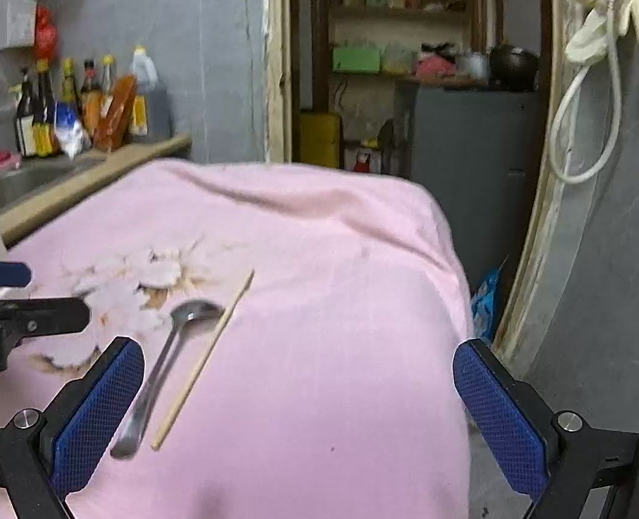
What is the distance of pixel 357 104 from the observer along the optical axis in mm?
1932

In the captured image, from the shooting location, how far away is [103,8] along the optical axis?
2.387 feet

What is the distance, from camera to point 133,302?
0.282 meters

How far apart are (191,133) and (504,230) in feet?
3.671

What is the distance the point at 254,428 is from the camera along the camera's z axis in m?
0.185

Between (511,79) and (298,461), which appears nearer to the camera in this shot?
(298,461)

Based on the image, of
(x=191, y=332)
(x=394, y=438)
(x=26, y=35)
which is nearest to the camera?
(x=394, y=438)

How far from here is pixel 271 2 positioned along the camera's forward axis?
70.7 cm

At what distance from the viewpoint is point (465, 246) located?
132.2 centimetres

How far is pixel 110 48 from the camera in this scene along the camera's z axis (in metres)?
0.787

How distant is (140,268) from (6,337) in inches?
8.84

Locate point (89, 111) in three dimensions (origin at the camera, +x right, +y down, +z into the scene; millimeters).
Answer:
(-629, -399, 816)

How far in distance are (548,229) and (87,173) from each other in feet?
3.550

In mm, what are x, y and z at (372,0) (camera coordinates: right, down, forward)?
(321, -1407, 1664)

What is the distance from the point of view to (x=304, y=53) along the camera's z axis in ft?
5.771

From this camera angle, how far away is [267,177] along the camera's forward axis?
0.491 meters

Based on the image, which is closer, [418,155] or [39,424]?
[39,424]

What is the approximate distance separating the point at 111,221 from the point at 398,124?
48.88 inches

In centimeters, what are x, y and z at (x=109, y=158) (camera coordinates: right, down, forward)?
(-46.3, -21.8, 70.6)

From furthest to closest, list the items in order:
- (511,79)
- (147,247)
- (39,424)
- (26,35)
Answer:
(511,79) → (26,35) → (147,247) → (39,424)

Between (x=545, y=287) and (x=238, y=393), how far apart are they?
3.236 feet

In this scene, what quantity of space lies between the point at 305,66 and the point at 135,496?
2.011m
